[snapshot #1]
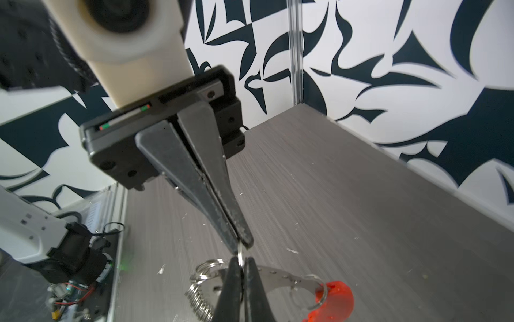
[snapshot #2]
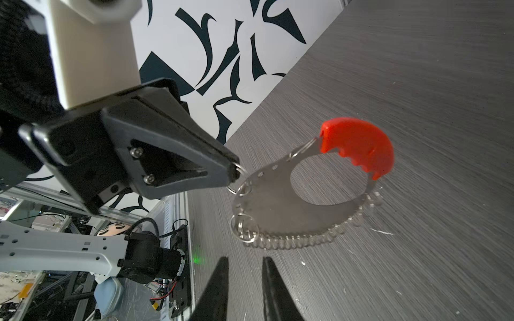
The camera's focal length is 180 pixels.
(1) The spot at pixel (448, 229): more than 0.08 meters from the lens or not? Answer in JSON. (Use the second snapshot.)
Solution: {"result": true}
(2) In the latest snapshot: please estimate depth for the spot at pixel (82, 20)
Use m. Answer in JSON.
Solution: {"result_m": 0.092}
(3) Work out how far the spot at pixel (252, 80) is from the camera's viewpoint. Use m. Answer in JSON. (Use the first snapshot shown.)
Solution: {"result_m": 0.666}
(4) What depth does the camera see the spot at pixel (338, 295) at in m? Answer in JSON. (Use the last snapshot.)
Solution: {"result_m": 0.233}
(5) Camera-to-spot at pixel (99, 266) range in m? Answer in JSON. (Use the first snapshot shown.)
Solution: {"result_m": 0.403}
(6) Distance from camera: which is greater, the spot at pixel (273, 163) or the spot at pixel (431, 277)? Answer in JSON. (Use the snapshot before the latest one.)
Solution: {"result": "spot at pixel (273, 163)"}
